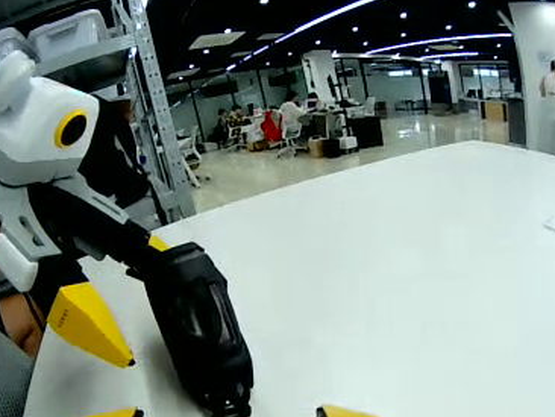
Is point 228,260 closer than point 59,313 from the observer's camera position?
No

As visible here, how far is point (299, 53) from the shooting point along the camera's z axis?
6.20 metres

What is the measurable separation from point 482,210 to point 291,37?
6.56m

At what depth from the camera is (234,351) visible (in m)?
0.17

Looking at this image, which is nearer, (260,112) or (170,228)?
(170,228)

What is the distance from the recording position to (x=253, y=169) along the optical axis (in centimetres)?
470.8

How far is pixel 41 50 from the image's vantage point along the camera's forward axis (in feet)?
2.84

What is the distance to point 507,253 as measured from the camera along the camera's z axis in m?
0.27

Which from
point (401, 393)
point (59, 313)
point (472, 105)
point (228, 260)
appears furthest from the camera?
point (472, 105)

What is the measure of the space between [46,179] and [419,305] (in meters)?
0.29

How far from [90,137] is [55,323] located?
13.3cm

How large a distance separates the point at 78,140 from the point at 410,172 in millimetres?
589

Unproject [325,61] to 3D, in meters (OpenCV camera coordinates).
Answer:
(1.047, -3.039, 6.093)

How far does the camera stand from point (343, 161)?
4345 millimetres

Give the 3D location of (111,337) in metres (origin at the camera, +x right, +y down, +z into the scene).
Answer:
(-0.078, 0.060, 0.128)

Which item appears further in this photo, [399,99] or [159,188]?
[399,99]

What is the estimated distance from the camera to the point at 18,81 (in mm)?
131

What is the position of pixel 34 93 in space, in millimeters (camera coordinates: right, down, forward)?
(-138, -77, 142)

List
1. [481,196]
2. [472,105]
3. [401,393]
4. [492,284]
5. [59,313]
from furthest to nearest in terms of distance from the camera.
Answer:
[472,105] → [481,196] → [492,284] → [401,393] → [59,313]

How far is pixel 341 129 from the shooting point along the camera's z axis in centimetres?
505.6

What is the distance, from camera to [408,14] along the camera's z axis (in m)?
5.09

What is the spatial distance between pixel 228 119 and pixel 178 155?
5.32 meters

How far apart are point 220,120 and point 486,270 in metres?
6.33
